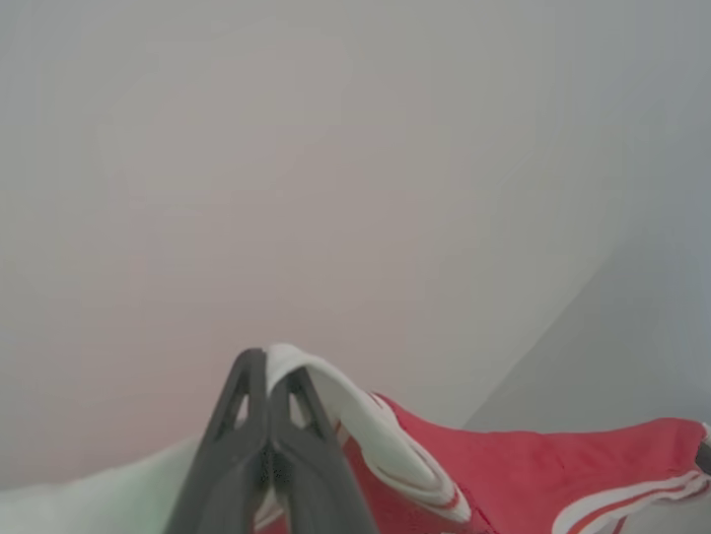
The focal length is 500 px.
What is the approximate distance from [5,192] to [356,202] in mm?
203

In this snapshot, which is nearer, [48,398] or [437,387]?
[48,398]

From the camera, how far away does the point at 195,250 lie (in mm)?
285

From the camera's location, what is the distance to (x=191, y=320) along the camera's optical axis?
0.999 feet

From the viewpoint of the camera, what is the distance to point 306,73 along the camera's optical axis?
0.275 metres

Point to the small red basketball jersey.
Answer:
(541, 483)

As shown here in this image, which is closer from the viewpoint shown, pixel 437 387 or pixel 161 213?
pixel 161 213

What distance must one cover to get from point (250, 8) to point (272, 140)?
68mm

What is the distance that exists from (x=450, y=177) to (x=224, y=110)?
171mm

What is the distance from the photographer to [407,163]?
0.339 meters

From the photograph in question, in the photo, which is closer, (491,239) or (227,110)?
(227,110)

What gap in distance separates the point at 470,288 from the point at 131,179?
282mm

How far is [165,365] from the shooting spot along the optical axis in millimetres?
309

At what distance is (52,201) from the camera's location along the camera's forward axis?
0.232 meters

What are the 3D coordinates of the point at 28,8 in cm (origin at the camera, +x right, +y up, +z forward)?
(-13.8, 11.1, 19.4)

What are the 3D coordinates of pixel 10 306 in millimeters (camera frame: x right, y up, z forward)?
(-186, -21, 243)

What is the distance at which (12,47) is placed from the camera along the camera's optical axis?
19.6 centimetres

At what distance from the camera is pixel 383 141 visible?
0.322 m
